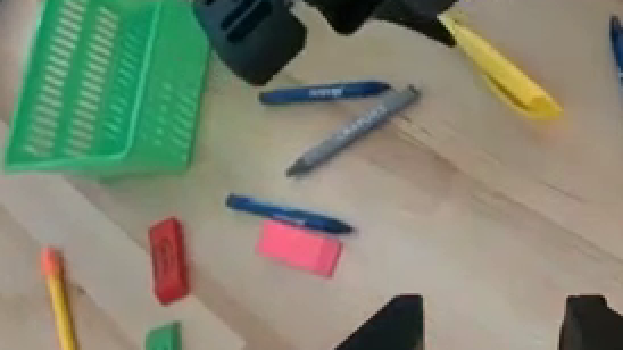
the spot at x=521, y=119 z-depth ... 35.7 centimeters
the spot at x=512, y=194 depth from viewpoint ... 34.7 centimeters
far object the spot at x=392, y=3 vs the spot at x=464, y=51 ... the spot at x=464, y=51
